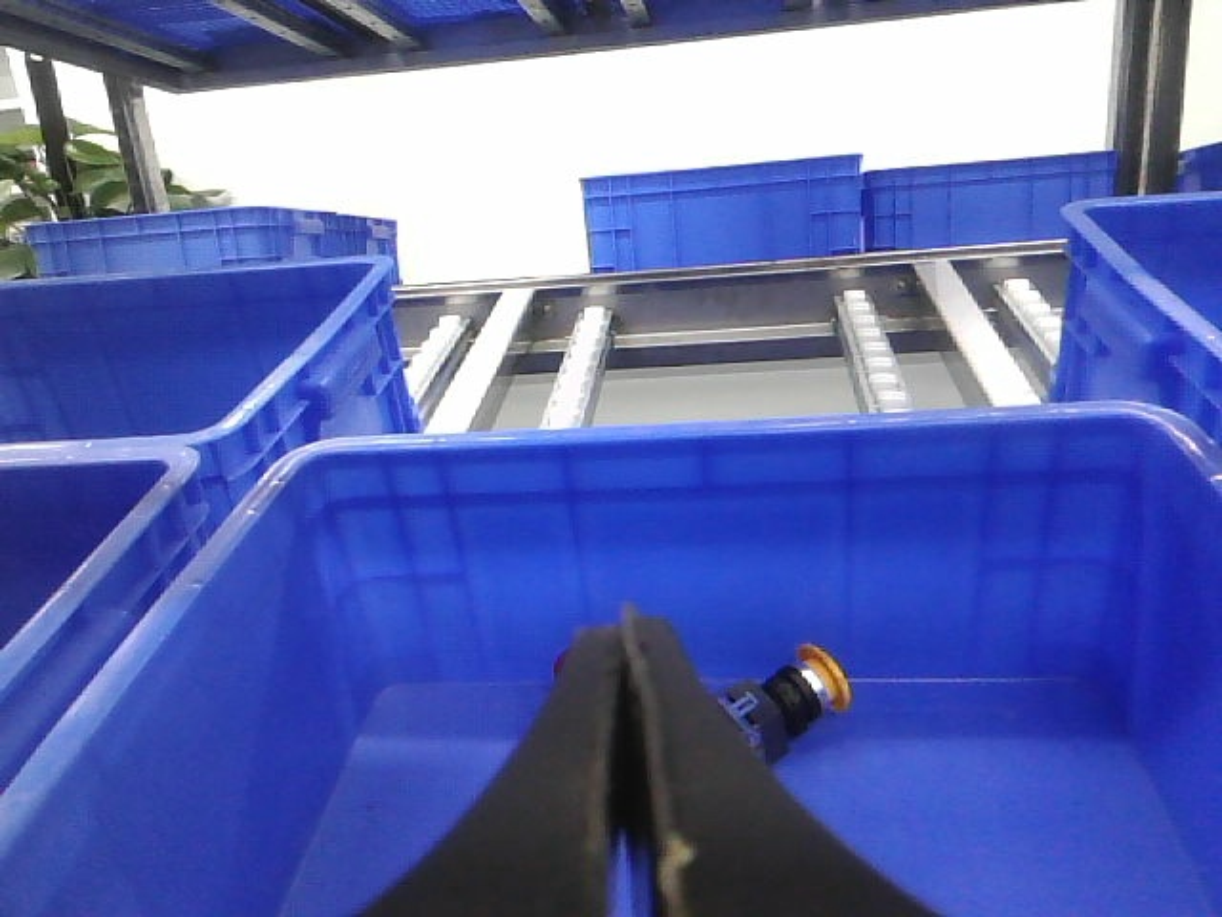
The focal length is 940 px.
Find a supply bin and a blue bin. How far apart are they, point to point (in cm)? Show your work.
Supply bin: at (100, 497), depth ≈ 51.0 cm
Blue bin: at (770, 211), depth ≈ 145.0 cm
Offset in the image plane ≈ 64.8 cm
Depth offset = 145.0 − 51.0 = 94.0 cm
Distance = √(offset in the image plane² + depth offset²) = √(64.8² + 94.0²) = 114.2 cm
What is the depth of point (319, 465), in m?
0.481
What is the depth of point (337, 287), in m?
0.786
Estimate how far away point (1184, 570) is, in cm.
40.2
